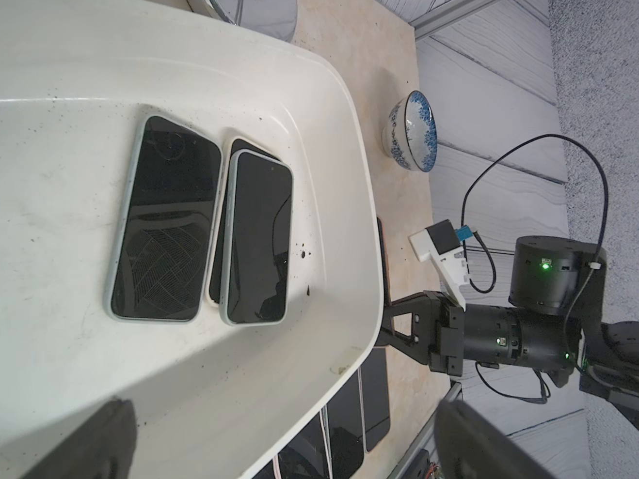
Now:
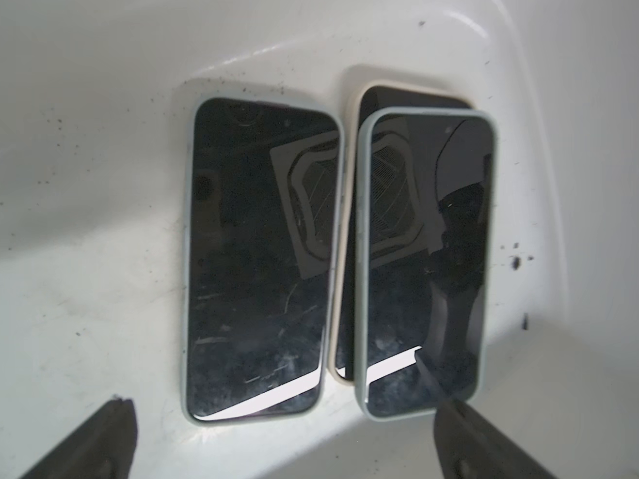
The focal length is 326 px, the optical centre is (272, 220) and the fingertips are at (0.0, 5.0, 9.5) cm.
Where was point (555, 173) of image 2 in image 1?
[318, 208]
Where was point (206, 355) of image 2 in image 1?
[129, 269]
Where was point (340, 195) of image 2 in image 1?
[219, 190]
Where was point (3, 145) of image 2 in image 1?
[12, 99]
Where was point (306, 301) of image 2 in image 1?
[192, 251]
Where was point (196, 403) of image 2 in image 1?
[117, 305]
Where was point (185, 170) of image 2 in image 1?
[133, 150]
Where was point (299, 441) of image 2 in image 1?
[179, 351]
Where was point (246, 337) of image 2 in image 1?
[156, 261]
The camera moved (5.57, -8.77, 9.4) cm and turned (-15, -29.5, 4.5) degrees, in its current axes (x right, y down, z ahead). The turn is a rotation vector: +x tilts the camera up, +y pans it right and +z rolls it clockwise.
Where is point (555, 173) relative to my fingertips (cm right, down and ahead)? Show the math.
Match in image 1: (318, 208)
Lens distortion: small
Without the rotation = (318, 208) rotated by (15, 29.5, -4.5) degrees = (527, 90)
Disparity in y = 90 - 173 = -83 px
Pixels from centre = 90 - 220 = -130 px
Depth = (focal length * move down - pixels from centre * move ahead) / disparity = (326 * (-8.77) - (-130) * 9.4) / (-83) = (-2859.02 - (-1222)) / (-83) = -1637.02 / (-83) = 19.7 cm
Right of the camera ~ 17.1 cm
Down from the camera ~ -2.7 cm
Offset = (right, down, depth) - fingertips = (17.1, -2.7, 19.7) - (0.0, 5.0, 9.5) = (17.1, -7.7, 10.2) cm
Would closing now pinch that exact spot? no
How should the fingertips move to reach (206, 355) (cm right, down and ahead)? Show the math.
Match in image 1: (129, 269)
Lens distortion: small
Without the rotation = (129, 269) rotated by (15, 29.5, -4.5) degrees = (307, 185)
Disparity in y = 185 - 355 = -170 px
Pixels from centre = 185 - 220 = -35 px
Depth = (focal length * move down - pixels from centre * move ahead) / disparity = (326 * (-8.77) - (-35) * 9.4) / (-170) = (-2859.02 - (-329)) / (-170) = -2530.02 / (-170) = 14.9 cm
Right of the camera ~ -3.0 cm
Down from the camera ~ 5.8 cm
Offset = (right, down, depth) - fingertips = (-3.0, 5.8, 14.9) - (0.0, 5.0, 9.5) = (-3.0, 0.8, 5.4) cm
Would closing now pinch that exact spot? no
